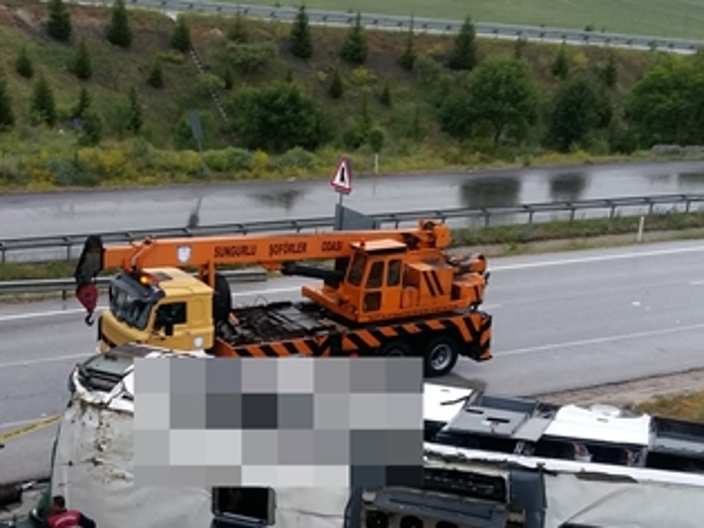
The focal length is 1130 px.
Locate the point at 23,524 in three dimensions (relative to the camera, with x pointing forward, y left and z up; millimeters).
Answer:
(12063, 3562, -2821)

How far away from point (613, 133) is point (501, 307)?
3283cm

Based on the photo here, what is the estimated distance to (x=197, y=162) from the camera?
35553mm

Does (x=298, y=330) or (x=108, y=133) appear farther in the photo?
(x=108, y=133)

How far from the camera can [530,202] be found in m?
35.2

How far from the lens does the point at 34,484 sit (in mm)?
13482

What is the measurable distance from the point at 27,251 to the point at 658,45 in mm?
52856

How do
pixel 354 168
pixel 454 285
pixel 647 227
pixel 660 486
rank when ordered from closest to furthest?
pixel 660 486
pixel 454 285
pixel 647 227
pixel 354 168

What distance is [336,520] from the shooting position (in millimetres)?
10869

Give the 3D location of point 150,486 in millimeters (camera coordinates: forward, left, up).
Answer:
(11163, 2011, -2222)

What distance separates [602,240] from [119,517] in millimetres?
21719

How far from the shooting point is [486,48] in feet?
207

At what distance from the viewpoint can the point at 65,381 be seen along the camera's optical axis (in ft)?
57.4

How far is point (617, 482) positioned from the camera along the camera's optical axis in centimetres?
1044

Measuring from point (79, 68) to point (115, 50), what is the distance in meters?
4.52

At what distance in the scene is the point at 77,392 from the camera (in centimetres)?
1147

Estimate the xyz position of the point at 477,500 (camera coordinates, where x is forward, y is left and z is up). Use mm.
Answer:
(10467, -1167, -2201)

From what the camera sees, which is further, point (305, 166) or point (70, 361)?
point (305, 166)

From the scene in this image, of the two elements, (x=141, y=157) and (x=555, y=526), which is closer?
(x=555, y=526)

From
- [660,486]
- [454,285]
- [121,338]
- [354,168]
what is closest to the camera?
[660,486]

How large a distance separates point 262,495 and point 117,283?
5.35 m

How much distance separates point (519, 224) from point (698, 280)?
5.33m

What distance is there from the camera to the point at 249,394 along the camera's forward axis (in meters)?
10.6
